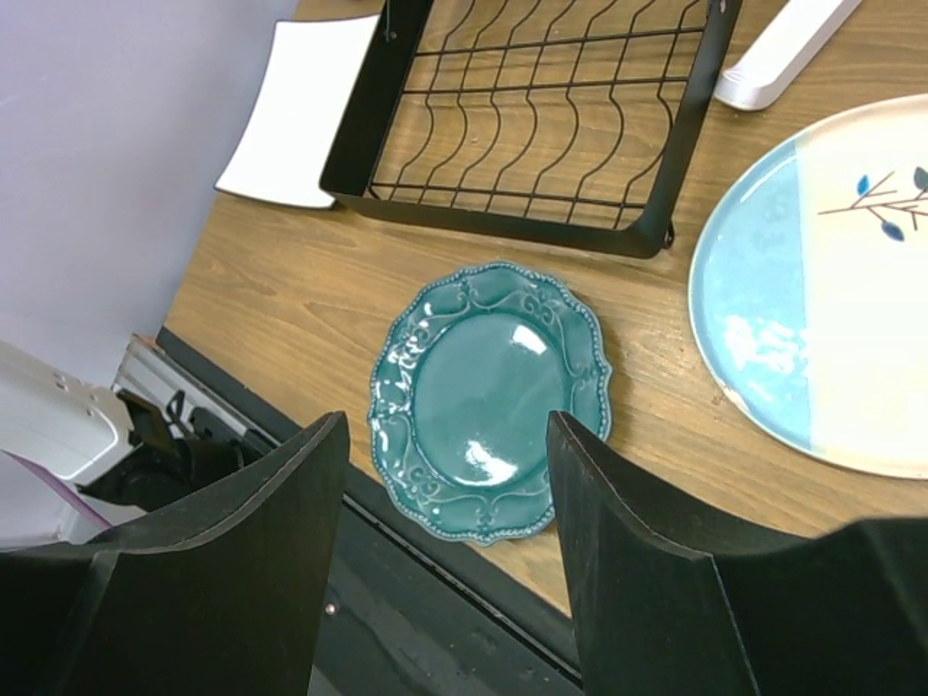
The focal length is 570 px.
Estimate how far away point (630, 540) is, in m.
0.072
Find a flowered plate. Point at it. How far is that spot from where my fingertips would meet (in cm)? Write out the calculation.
Where the fingertips would meet: pixel (444, 426), depth ~ 14.9 cm
Flowered plate: pixel (495, 348), depth ~ 42.9 cm
Ahead = object depth - fingertip depth = 42.9 - 14.9 = 28.0 cm
Right of the fingertips ~ 2.6 cm
Down from the fingertips ~ -2.1 cm
Distance = sqrt(ahead**2 + right**2 + down**2) = sqrt(28.0**2 + 2.6**2 + (-2.1)**2) = 28.2 cm
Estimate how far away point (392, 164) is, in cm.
51.3
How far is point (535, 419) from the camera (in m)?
0.400
